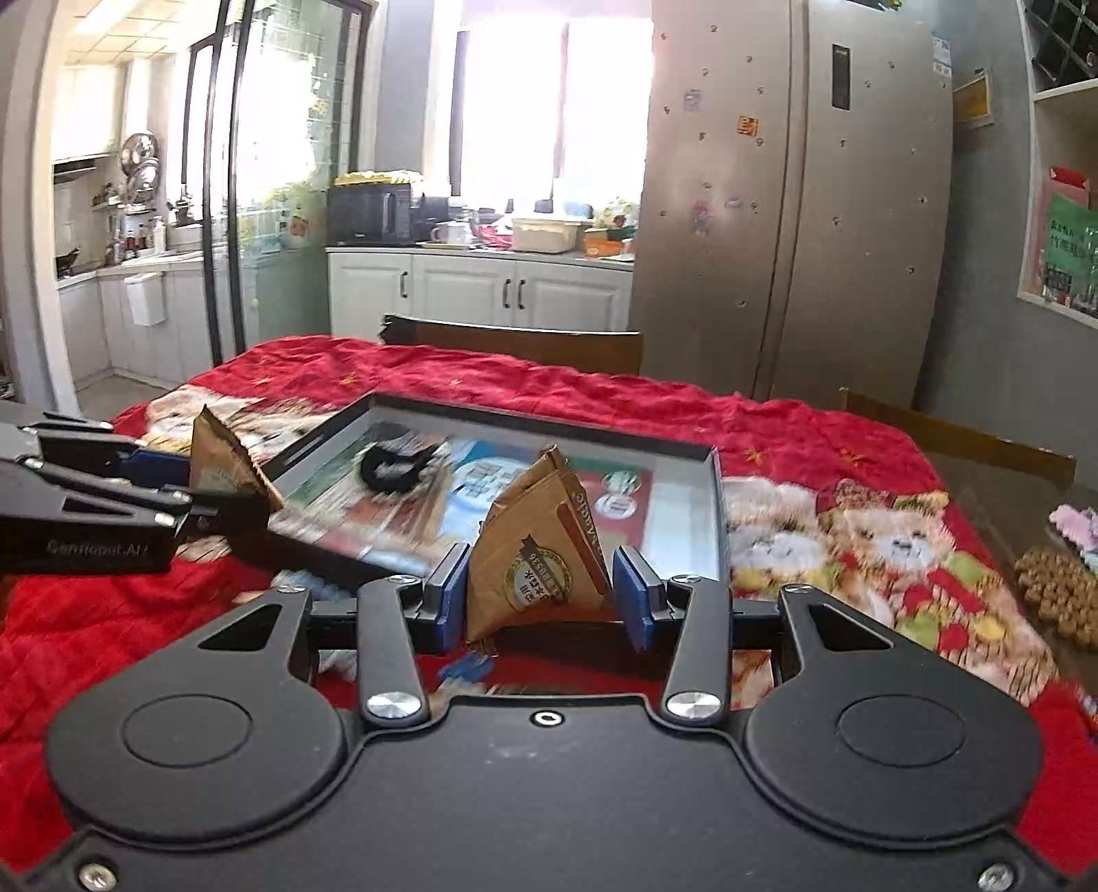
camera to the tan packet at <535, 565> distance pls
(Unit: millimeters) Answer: 119 mm
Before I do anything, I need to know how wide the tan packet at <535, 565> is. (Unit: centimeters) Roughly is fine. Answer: 3 cm
